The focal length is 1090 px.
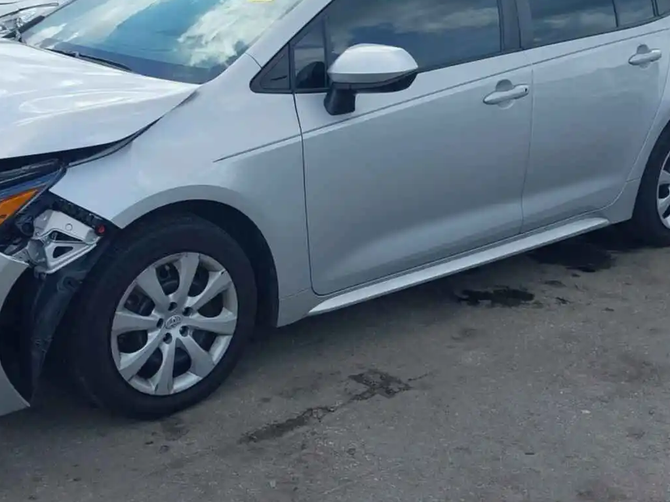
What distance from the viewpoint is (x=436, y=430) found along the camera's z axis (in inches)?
159

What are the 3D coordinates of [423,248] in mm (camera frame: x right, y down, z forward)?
(375, -14, 4710)

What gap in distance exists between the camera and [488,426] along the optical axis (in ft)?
13.3

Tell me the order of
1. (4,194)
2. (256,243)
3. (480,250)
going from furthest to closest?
1. (480,250)
2. (256,243)
3. (4,194)

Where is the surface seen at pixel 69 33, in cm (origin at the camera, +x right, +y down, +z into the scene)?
(-119, -98, 479)

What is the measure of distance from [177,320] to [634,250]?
307 cm

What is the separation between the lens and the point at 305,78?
4.21m

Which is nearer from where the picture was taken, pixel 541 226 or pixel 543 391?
pixel 543 391

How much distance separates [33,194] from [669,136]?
3.59 m

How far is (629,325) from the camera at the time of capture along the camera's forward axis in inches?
199

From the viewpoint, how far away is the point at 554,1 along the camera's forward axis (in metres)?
5.18

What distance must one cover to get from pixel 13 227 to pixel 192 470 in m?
1.02

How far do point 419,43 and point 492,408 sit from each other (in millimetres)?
1543

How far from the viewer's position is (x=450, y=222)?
4.80 m

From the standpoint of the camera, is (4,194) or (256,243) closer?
(4,194)

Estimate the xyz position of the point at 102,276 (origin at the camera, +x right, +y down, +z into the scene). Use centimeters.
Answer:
(-78, 9, 361)

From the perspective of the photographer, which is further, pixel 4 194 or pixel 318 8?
pixel 318 8

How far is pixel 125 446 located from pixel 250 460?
45 cm

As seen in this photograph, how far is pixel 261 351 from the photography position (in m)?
4.63

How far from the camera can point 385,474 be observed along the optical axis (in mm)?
3727

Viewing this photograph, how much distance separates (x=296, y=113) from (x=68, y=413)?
4.67 feet

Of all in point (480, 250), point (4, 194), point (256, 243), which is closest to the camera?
point (4, 194)

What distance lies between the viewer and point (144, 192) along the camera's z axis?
3.65 metres
